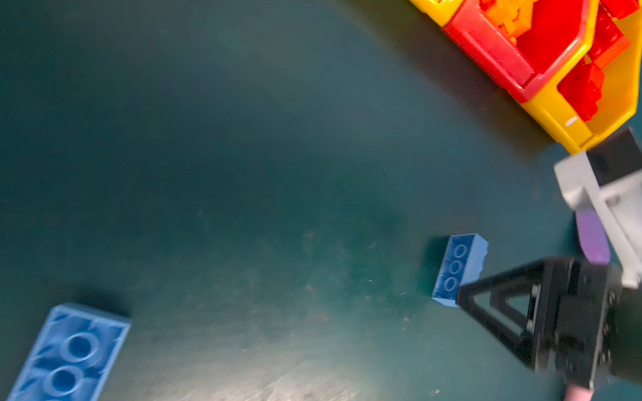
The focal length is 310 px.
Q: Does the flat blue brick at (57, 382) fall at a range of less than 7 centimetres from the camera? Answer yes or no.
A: no
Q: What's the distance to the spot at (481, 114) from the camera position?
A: ~34.3 centimetres
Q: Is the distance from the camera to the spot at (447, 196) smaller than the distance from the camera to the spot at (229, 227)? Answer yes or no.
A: no
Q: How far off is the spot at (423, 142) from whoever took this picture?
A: ~30.3 centimetres
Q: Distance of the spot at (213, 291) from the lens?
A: ~21.1 centimetres
